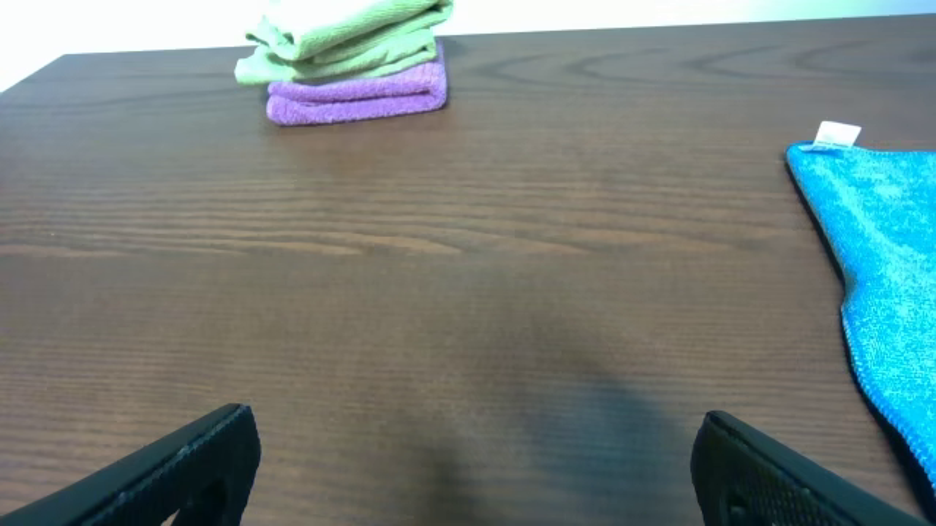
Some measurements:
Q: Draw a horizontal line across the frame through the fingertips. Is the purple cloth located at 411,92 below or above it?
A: above
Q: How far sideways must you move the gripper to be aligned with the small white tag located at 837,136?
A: right 26.0 cm
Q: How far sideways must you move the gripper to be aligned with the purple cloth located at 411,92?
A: left 5.2 cm
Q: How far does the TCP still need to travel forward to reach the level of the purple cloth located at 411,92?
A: about 35.7 cm
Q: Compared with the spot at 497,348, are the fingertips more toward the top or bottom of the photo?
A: bottom
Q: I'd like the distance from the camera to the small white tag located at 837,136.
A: about 33.4 cm
